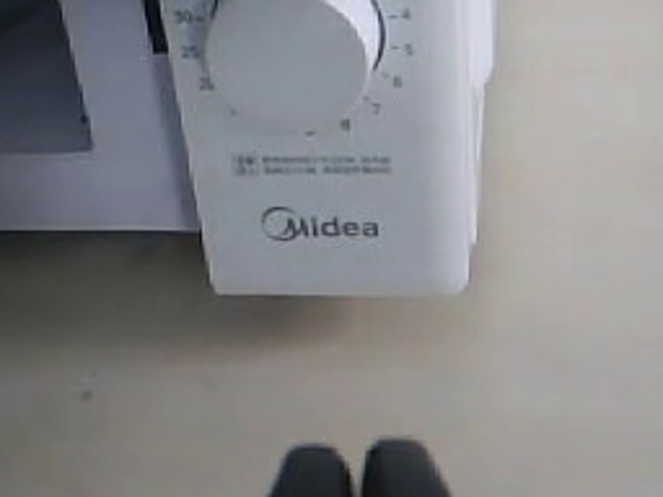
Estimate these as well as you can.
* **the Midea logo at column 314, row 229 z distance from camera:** 376 millimeters
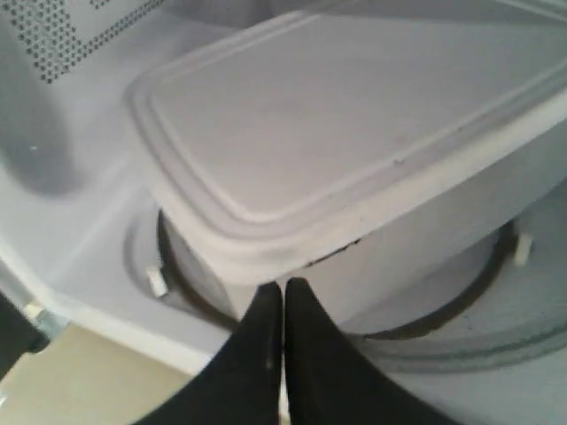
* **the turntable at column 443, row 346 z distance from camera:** 167 millimeters
